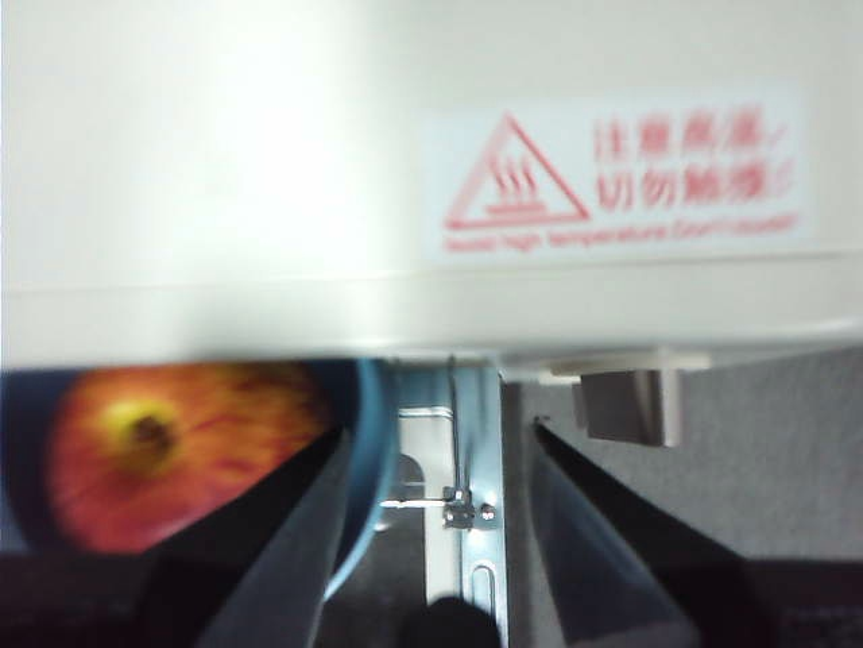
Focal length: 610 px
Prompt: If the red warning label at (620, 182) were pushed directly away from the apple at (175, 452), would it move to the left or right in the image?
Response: right

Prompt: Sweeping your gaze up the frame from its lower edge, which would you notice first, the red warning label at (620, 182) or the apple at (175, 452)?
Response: the apple

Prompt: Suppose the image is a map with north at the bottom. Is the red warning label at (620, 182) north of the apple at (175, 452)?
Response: no

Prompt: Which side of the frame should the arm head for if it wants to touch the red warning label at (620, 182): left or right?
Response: right

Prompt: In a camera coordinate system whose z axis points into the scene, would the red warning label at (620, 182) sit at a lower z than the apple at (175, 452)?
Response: yes

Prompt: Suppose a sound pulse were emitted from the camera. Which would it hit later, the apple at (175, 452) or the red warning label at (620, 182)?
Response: the apple

